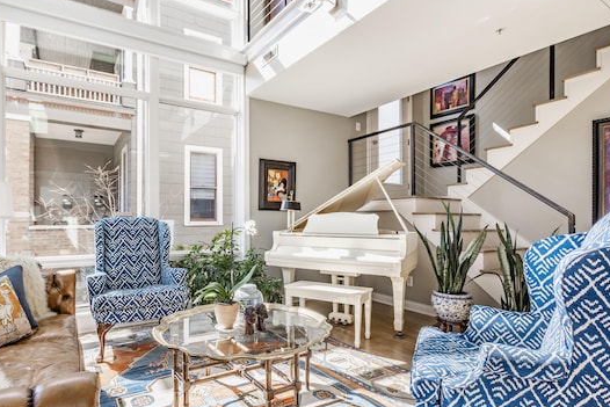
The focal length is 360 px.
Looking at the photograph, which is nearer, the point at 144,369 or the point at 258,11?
the point at 144,369

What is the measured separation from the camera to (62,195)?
3.47 meters

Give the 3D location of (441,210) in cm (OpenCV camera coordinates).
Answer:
(165, 9, 450)

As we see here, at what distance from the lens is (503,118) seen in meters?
5.00

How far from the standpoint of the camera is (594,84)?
3663 millimetres

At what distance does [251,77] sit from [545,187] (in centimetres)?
355

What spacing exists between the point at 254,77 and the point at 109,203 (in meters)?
2.26

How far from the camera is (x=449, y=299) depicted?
10.3 ft

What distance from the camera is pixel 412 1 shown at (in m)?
2.73

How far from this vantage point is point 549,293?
1.85m

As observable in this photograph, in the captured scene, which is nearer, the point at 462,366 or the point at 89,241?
the point at 462,366

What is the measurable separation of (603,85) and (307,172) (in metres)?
3.24

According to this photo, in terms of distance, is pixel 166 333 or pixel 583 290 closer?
pixel 583 290

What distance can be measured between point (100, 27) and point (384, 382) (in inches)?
163

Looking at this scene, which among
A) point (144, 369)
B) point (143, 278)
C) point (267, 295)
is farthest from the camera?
point (267, 295)

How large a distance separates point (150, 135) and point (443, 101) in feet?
13.9

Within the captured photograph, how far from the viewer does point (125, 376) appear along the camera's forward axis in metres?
2.40

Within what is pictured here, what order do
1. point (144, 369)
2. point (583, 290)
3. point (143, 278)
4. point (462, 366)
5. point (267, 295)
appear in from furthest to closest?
point (267, 295)
point (143, 278)
point (144, 369)
point (462, 366)
point (583, 290)

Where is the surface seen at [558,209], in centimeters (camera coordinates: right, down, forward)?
(222, 6, 333)

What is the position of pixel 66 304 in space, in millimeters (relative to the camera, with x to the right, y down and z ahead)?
(-1722, 728, 2435)

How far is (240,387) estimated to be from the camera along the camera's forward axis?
89.4 inches

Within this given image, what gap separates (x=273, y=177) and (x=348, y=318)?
207 centimetres

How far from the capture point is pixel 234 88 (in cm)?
467
